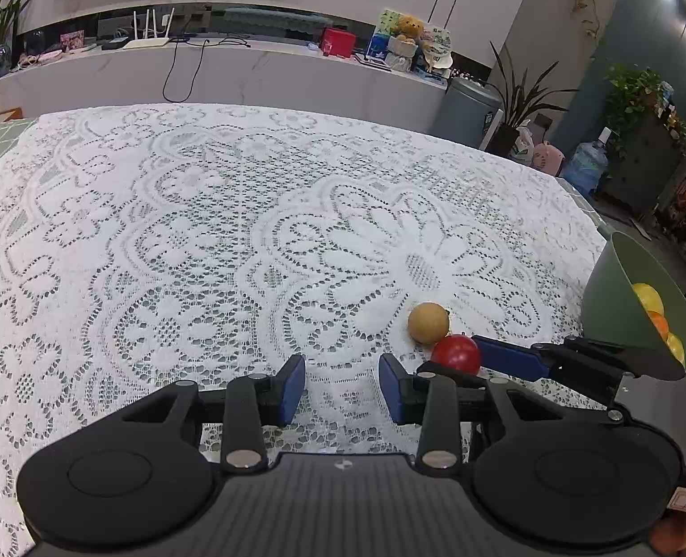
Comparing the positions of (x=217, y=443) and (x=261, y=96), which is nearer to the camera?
(x=217, y=443)

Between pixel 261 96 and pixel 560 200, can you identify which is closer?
pixel 560 200

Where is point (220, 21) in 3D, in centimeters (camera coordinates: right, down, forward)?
(-58.4, -123.7, 116.7)

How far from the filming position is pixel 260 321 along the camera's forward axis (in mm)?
186

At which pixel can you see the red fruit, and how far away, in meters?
(456, 354), 0.176 meters

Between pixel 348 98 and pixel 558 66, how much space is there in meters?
1.49

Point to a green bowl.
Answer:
(614,297)

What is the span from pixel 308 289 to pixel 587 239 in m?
0.46

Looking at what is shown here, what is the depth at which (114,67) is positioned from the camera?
0.95 metres

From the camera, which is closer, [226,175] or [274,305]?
[274,305]

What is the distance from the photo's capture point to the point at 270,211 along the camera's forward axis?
0.833ft

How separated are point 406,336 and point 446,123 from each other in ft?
4.77

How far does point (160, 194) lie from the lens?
0.24 m

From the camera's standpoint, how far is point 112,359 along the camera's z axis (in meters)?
0.14

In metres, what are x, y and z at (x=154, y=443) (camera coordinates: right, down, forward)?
(-0.041, 0.036, 0.058)

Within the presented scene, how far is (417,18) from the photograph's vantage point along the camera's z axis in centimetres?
128.3

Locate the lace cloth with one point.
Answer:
(206, 234)

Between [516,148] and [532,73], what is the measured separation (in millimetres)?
529

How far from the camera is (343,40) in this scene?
1245 mm

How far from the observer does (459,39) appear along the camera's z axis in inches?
54.75
